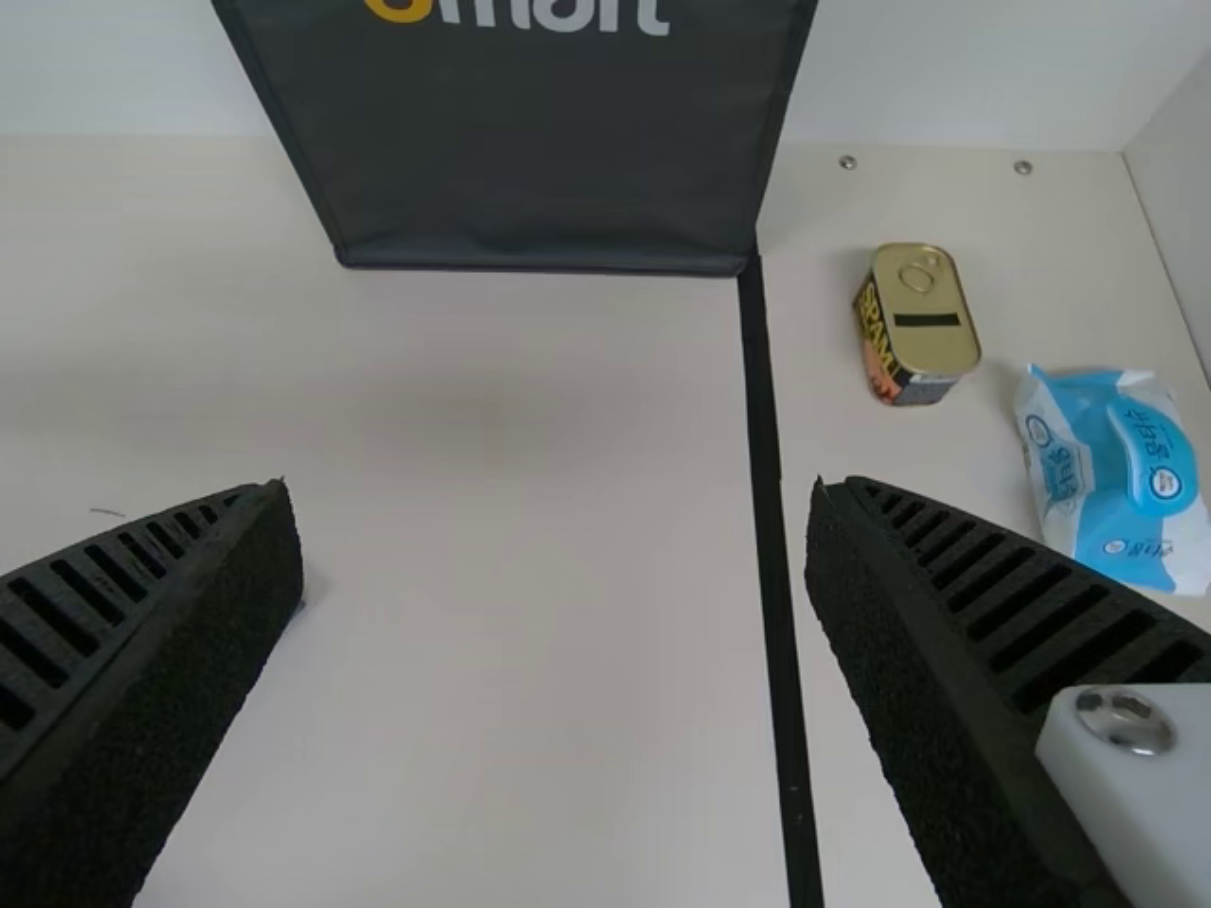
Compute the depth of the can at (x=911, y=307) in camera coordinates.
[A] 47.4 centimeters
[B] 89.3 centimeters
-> A
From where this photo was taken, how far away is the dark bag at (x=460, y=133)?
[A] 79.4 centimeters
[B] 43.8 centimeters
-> B
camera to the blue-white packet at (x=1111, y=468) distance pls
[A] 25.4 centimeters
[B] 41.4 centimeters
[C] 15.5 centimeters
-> B
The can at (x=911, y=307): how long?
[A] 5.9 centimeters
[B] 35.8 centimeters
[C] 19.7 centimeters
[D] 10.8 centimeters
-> D
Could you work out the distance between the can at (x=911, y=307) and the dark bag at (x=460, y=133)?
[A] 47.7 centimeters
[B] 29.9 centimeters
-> B
